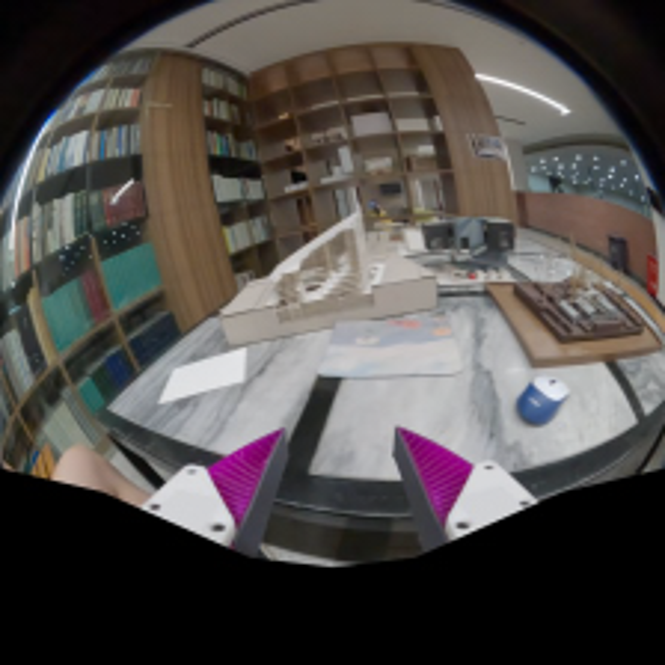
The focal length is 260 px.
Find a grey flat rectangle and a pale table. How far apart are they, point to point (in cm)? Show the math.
Grey flat rectangle: pixel (387, 357), depth: about 47.2 cm
Pale table: pixel (342, 417), depth: about 35.9 cm
Gap across the image: about 11.4 cm
Depth gap = 47.2 - 35.9 = 11.3 cm
Total distance = sqrt(gap across the image^2 + depth gap^2) = sqrt(11.4^2 + 11.3^2) = 16.1 cm
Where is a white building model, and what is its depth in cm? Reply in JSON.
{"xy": [333, 283], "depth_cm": 61.0}
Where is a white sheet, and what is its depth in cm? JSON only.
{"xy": [218, 375], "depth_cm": 51.5}
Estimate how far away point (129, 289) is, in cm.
112.4
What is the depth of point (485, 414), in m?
0.300
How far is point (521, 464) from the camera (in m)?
0.210
